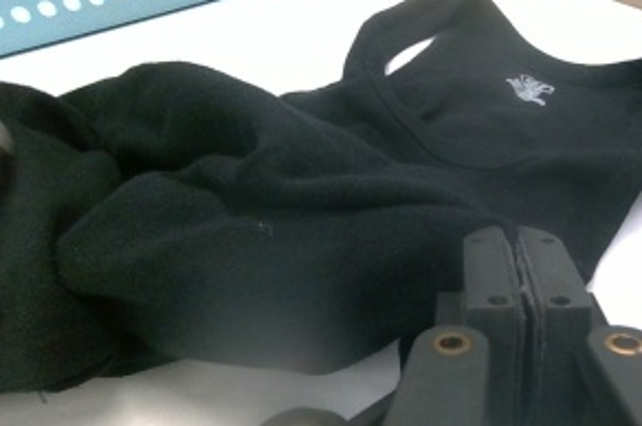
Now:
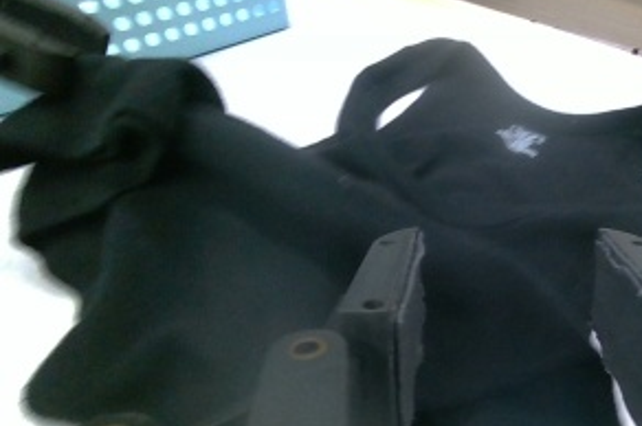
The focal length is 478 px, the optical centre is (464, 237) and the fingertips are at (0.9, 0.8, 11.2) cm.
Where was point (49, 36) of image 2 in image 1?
out of view
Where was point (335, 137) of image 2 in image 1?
[343, 80]
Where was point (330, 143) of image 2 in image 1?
[336, 86]
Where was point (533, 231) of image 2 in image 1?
[538, 175]
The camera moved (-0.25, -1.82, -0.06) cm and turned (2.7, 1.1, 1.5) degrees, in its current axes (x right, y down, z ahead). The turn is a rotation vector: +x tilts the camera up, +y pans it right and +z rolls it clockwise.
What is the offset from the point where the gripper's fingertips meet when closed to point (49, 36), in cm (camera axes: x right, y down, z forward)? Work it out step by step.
In image 1: out of view, so can't triangulate
Estimated depth ≈ 19.7 cm
Right of the camera ≈ -17.2 cm
Down from the camera ≈ -8.4 cm
From the fingertips = (right, down, depth) - fingertips = (-17.2, -8.4, 19.7) - (0.9, 0.8, 11.2) = (-18.1, -9.2, 8.5) cm
Is that point where the fingertips would close? no
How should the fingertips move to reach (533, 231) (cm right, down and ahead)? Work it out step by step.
In image 1: (538, 175)
Lens distortion: small
With the camera's turn undone = (538, 175) rotated by (-2.7, -1.1, -1.5) degrees = (527, 196)
Disparity in y = 196 - 231 = -35 px
Pixels from centre = 196 - 237 = -41 px
Depth = (focal length * move down - pixels from centre * move ahead) / disparity = (478 * (-1.82) - (-41) * (-0.06)) / (-35) = (-869.96 - 2.46) / (-35) = -872.42 / (-35) = 24.9 cm
Right of the camera = (x - centre x) * depth / focal length = (533 - 464) * 24.9 / 478 = 3.6 cm
Down from the camera = (y - centre y) * depth / focal length = (231 - 237) * 24.9 / 478 = -0.3 cm
From the fingertips = (right, down, depth) - fingertips = (3.6, -0.3, 24.9) - (0.9, 0.8, 11.2) = (2.7, -1.1, 13.7) cm
Is that point where the fingertips would close? no
